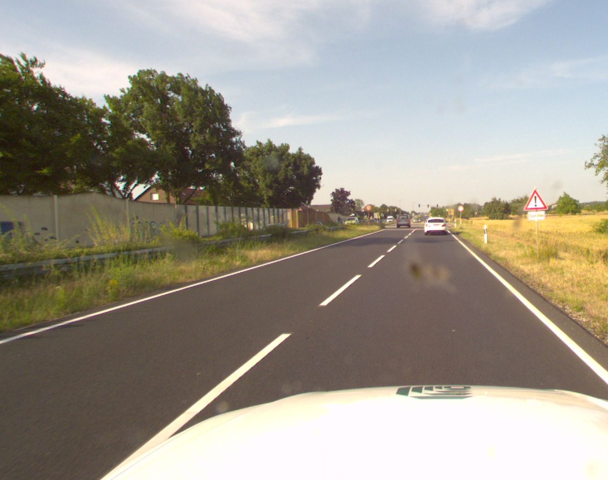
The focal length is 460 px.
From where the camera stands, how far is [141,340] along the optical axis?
21.7ft

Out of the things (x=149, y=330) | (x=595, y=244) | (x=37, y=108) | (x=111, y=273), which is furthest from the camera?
(x=37, y=108)

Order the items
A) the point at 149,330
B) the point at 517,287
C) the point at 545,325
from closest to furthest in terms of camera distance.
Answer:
the point at 545,325, the point at 149,330, the point at 517,287

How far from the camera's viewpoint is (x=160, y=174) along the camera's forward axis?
50.4m

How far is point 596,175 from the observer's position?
937 inches

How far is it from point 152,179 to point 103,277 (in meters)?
40.0

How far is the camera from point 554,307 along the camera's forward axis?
6.70m

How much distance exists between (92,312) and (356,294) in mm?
4488

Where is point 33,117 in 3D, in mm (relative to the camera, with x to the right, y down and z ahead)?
(-15126, -7242, 31803)

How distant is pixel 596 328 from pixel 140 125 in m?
48.0

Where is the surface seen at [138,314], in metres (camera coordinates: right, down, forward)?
(-2.53, 1.18, 8.60)

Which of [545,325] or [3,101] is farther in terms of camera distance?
[3,101]

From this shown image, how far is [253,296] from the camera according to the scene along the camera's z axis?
979 centimetres

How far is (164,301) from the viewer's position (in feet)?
32.5

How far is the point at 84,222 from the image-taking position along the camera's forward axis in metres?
32.3

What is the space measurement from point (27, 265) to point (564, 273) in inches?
478

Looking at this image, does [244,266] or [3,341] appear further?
[244,266]

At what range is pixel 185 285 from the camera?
1197 centimetres

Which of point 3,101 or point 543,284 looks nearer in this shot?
point 543,284

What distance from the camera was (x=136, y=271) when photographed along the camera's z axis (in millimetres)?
11801

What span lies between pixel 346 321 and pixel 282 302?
210 cm

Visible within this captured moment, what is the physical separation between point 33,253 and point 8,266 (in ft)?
1.51

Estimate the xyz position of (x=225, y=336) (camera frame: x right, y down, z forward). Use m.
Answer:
(-0.91, 1.23, 6.50)
